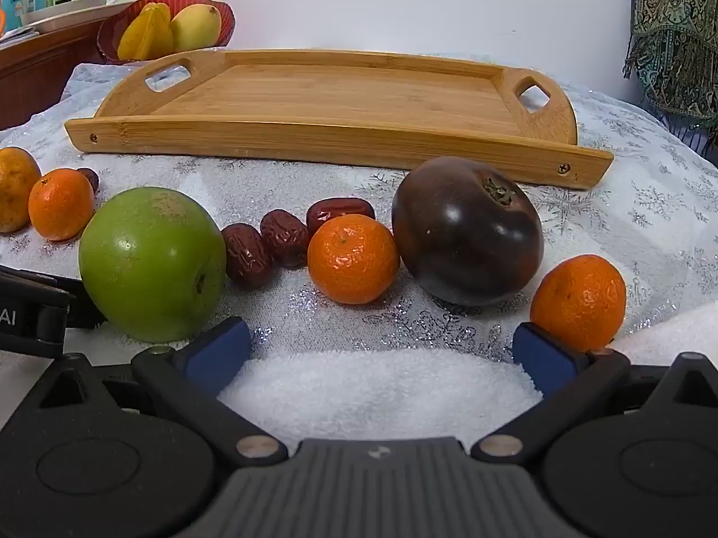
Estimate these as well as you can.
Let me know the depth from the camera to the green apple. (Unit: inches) About 4.7 inches.
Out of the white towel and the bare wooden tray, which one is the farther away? The bare wooden tray.
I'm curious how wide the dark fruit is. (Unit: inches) About 2.2 inches.
